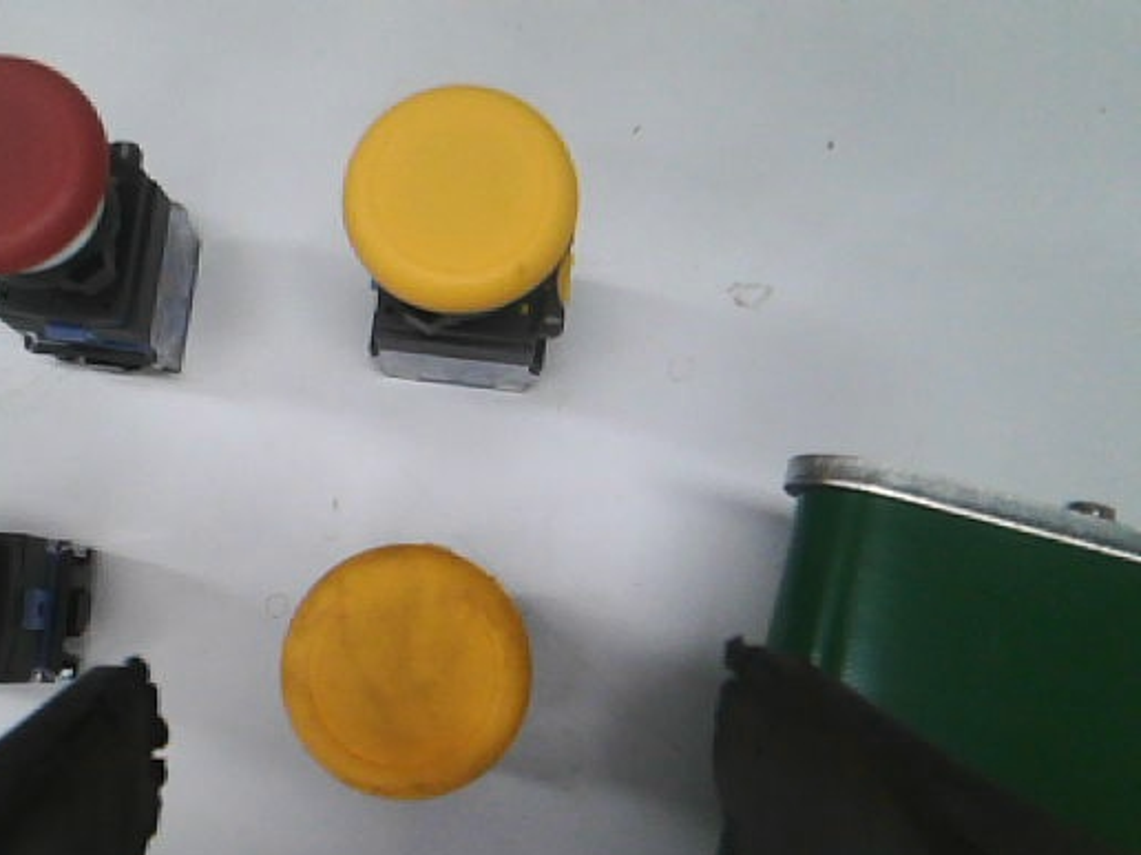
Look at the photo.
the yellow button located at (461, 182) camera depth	7in
